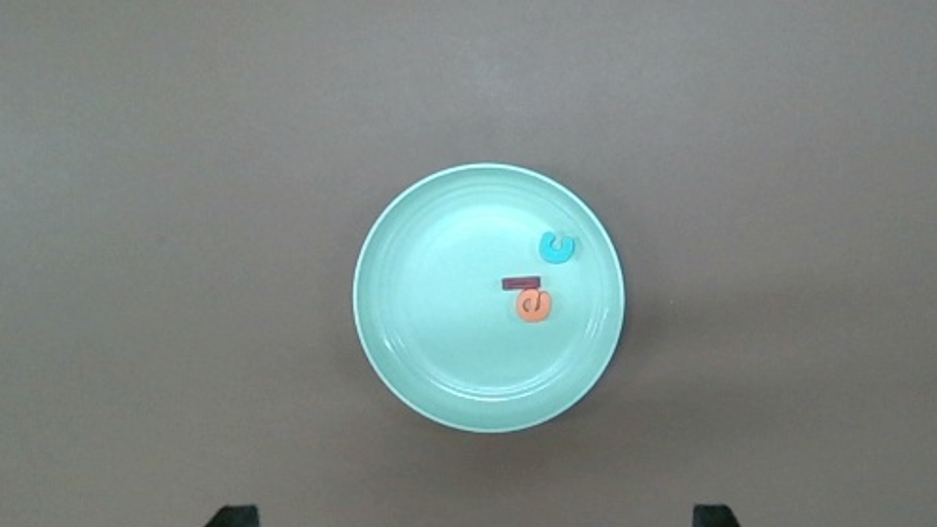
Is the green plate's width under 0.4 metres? yes
